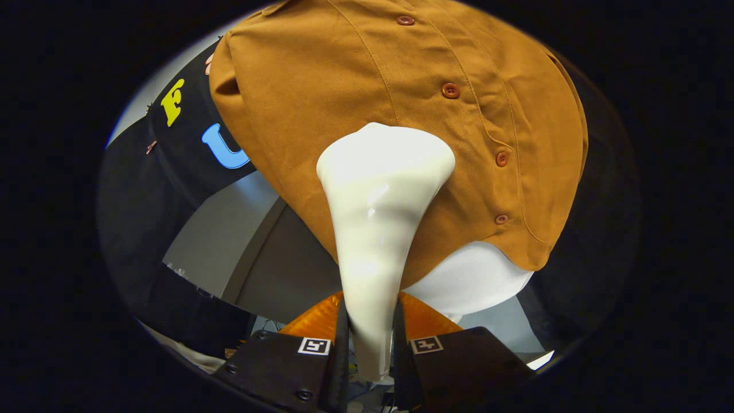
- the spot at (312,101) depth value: 5.2 inches
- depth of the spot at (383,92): 4.9 inches
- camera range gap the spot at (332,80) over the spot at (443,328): 1.6 inches
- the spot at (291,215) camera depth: 8.7 inches
